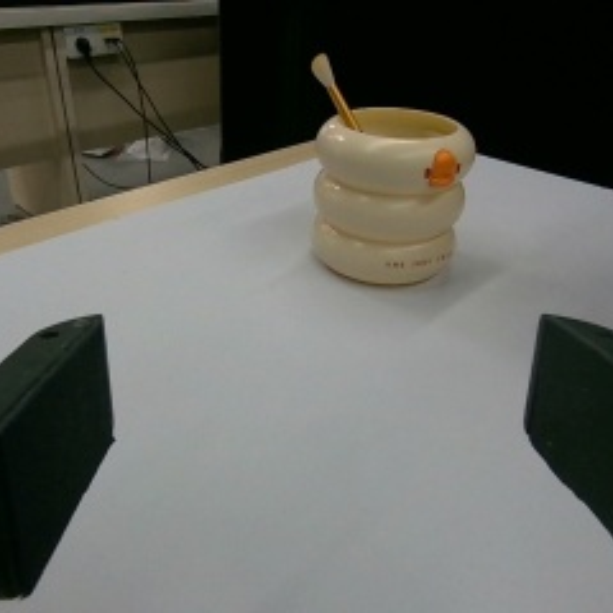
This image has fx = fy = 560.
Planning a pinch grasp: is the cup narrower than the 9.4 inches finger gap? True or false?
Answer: true
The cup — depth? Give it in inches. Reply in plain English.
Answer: The picture puts the cup at a depth of 12.9 inches.
